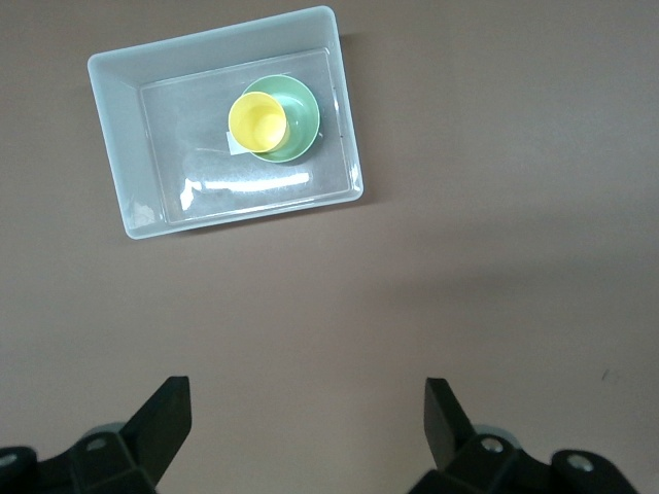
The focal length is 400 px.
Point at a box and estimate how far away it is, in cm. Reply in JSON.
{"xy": [124, 197], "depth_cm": 53.0}
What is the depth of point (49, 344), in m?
0.652
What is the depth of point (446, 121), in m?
0.589
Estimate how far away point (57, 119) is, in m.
0.610
